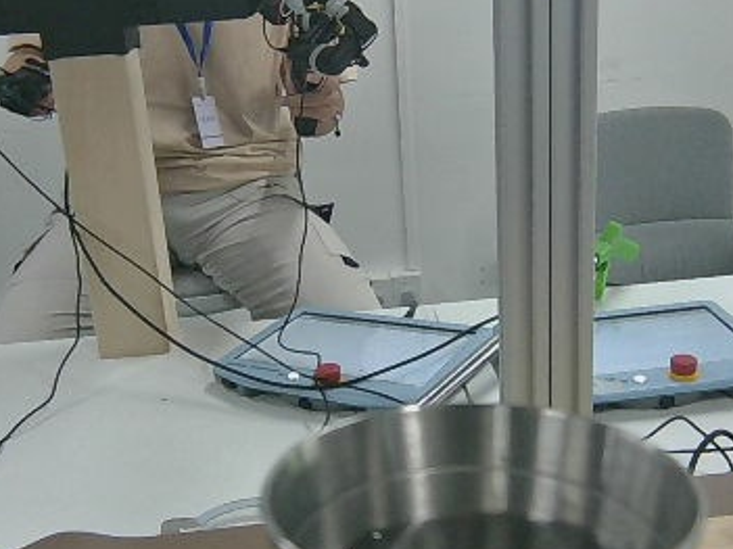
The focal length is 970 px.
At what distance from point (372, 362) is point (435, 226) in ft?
5.094

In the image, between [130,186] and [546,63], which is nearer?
[546,63]

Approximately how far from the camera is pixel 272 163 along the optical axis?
1700 mm

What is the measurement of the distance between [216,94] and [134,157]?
1.516 feet

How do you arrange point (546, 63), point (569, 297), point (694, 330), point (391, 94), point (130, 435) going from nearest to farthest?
point (546, 63) → point (569, 297) → point (130, 435) → point (694, 330) → point (391, 94)

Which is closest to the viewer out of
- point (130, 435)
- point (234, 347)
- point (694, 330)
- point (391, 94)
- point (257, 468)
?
point (257, 468)

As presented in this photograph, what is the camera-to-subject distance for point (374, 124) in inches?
101.68

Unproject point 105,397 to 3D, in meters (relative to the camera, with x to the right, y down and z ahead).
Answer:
(-0.319, 0.151, 1.196)

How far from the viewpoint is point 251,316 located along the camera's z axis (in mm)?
1605

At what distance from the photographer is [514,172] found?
0.627 metres

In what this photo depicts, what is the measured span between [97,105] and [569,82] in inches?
29.85

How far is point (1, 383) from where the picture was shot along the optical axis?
4.132ft

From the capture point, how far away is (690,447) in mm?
962

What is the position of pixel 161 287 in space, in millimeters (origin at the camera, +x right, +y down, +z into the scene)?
(-270, 17, 1293)

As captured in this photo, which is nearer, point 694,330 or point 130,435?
point 130,435

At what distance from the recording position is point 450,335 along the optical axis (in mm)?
1220

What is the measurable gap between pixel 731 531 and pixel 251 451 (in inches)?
21.34

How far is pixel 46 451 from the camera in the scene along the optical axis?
1.071 metres

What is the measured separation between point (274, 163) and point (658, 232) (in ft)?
2.921

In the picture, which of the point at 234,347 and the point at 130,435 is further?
the point at 234,347

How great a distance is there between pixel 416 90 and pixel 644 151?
71.2 centimetres

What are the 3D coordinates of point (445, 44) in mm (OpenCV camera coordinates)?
(207, -599, 2531)

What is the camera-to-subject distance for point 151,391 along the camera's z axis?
119.9 centimetres
